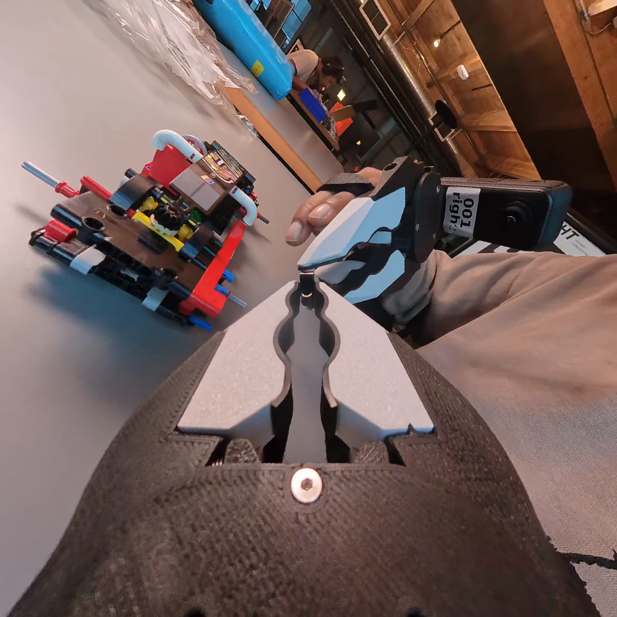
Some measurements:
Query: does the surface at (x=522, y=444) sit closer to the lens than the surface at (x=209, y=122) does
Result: yes
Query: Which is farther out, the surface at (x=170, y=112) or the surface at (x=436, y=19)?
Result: the surface at (x=436, y=19)
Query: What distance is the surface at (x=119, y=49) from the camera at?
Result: around 12.9 in
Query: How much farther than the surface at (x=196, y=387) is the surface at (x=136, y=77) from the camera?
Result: around 9.5 in
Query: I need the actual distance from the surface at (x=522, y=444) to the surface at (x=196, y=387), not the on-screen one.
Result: around 10.1 in
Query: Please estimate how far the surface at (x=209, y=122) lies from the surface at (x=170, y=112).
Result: around 4.1 in
